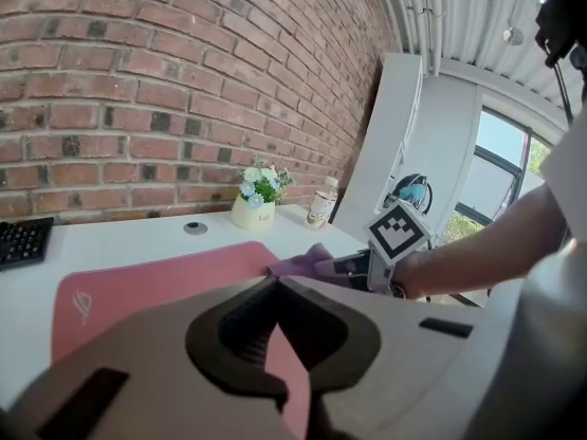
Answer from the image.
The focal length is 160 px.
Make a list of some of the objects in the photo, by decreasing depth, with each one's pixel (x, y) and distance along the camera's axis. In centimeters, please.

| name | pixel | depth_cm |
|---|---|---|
| white cabinet | [382, 156] | 93.3 |
| plastic bottle | [323, 204] | 49.5 |
| flower pot | [258, 219] | 42.4 |

